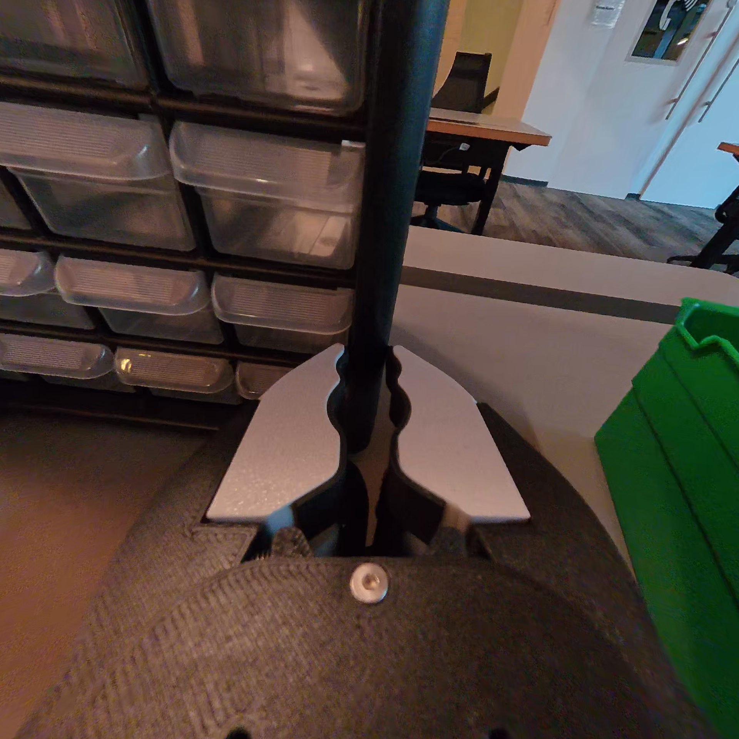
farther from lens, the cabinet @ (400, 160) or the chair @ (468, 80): the chair
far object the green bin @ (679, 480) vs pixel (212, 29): the green bin @ (679, 480)
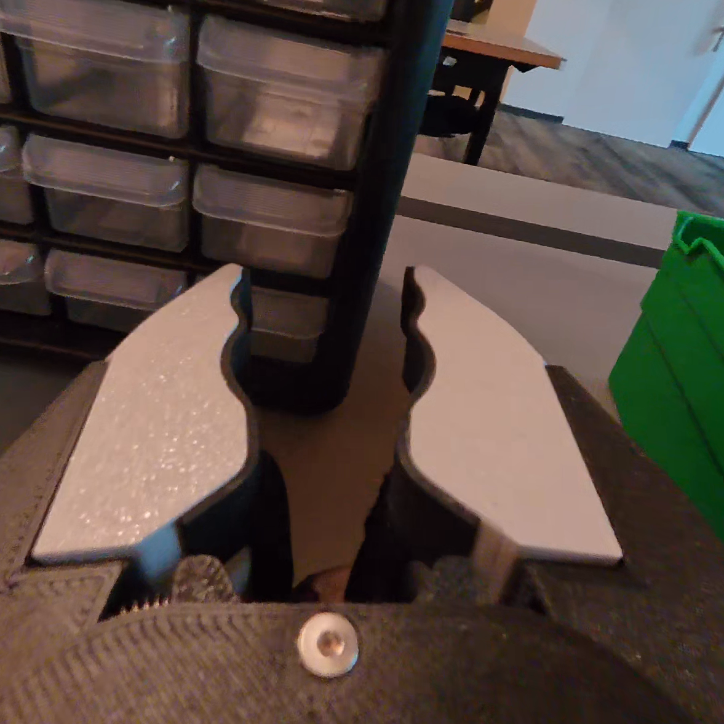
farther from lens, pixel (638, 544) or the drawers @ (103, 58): the drawers @ (103, 58)
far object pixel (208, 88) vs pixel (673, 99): pixel (673, 99)
